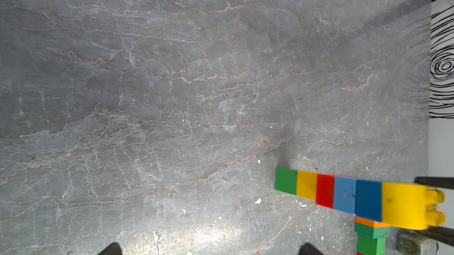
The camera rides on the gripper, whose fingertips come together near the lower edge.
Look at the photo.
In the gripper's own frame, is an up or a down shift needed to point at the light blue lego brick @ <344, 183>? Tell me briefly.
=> The gripper should go down.
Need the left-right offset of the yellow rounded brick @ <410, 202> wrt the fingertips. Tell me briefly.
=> Approximately 15.8 cm to the right.
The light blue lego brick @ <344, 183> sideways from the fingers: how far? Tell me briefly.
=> 13.1 cm to the right, more or less.
